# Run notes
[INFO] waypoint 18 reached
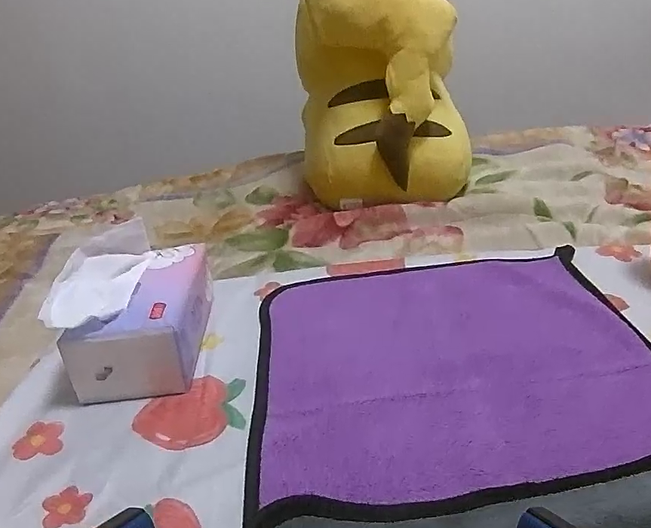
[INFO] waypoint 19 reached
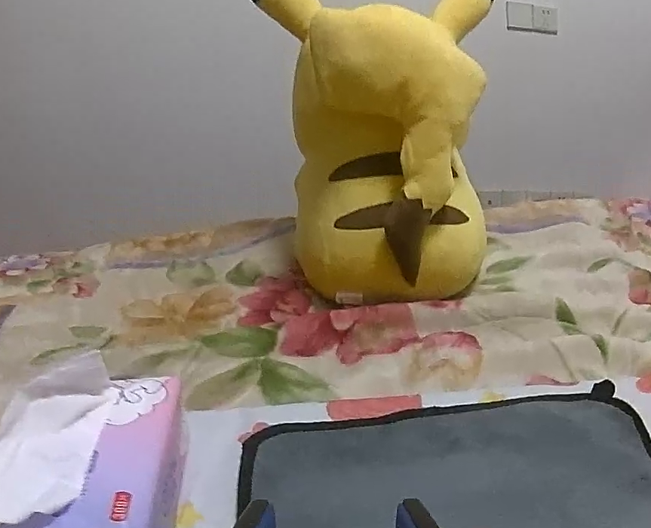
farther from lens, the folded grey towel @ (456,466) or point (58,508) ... The folded grey towel @ (456,466).
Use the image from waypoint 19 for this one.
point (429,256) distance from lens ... 626 mm.
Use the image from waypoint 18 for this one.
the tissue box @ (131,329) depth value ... 368 mm.
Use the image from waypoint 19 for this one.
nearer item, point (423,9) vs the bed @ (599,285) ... The bed @ (599,285).
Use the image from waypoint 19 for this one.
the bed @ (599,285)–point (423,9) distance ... 1136 mm.
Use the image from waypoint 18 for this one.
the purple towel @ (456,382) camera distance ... 359 mm.
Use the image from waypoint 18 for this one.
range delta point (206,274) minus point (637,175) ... -365 mm.
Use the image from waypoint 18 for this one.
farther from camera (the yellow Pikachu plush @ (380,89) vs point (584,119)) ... Point (584,119).
